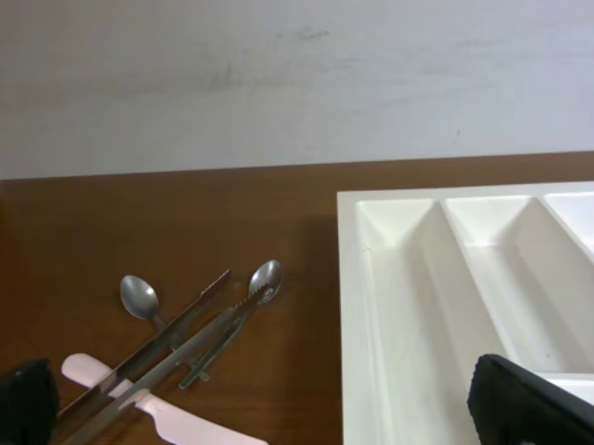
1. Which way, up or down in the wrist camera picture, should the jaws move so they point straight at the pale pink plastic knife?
Down.
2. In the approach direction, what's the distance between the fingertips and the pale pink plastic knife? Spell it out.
Twelve centimetres.
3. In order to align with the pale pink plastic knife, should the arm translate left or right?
Left.
